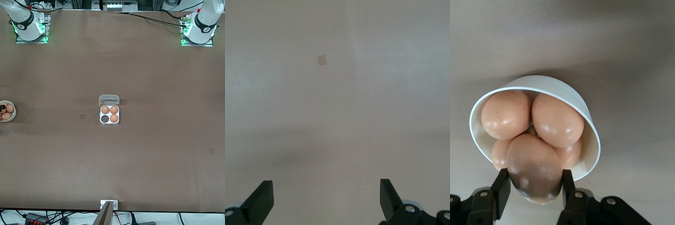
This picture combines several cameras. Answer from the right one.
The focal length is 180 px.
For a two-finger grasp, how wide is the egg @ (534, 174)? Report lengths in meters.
roughly 0.040 m
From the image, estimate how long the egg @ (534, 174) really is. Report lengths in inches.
roughly 2.2 in
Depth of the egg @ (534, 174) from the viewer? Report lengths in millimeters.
roughly 135 mm
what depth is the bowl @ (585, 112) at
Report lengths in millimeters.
roughly 147 mm
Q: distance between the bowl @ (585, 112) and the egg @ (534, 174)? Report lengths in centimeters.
roughly 6.2 cm
